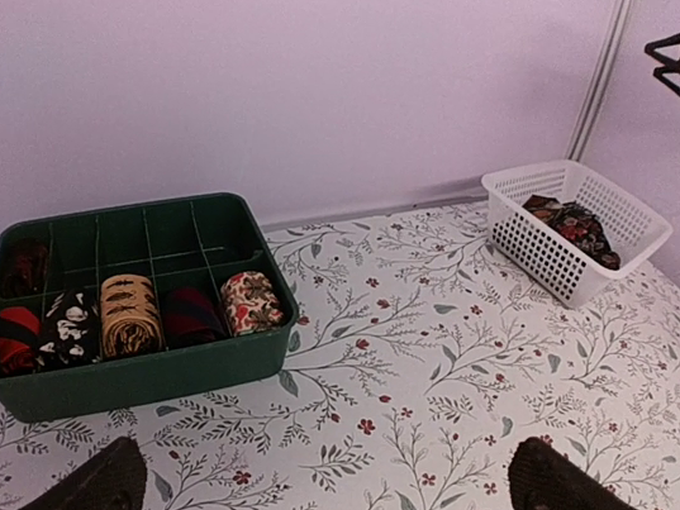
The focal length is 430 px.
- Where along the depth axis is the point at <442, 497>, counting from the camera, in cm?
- 33.9 cm
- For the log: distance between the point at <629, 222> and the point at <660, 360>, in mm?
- 301 mm
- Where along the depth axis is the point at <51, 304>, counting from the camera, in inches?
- 14.0 in
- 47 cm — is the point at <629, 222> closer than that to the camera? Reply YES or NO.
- NO
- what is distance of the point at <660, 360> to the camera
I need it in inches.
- 20.1 in
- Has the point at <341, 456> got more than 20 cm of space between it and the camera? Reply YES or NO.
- YES
